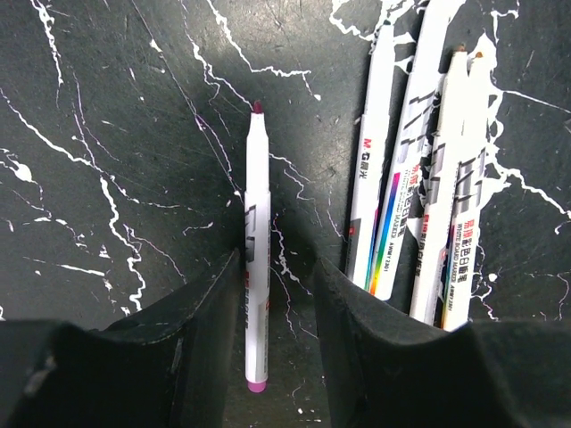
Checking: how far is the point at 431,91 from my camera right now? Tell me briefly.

Around 12.3 centimetres.

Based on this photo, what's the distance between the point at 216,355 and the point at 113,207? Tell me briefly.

Roughly 7.4 centimetres.

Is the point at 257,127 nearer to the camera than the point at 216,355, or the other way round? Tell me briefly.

Closer: the point at 216,355

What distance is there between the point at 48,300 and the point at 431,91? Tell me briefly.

About 17.6 centimetres.

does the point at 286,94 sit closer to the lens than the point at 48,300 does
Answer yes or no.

Yes.

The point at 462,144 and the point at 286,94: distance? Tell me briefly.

Roughly 6.9 centimetres.

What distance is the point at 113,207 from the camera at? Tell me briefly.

Close to 13.7 centimetres.

